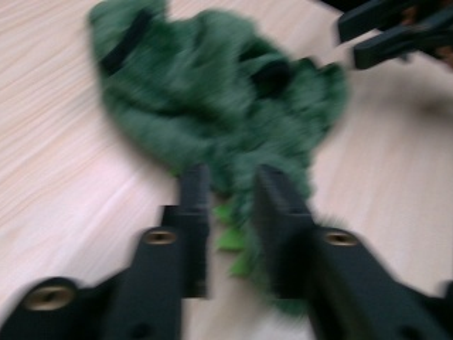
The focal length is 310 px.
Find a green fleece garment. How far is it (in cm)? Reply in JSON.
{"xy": [187, 102], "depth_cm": 21.6}
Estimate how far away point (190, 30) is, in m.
0.23
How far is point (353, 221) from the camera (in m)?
0.23
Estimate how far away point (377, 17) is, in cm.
25.8
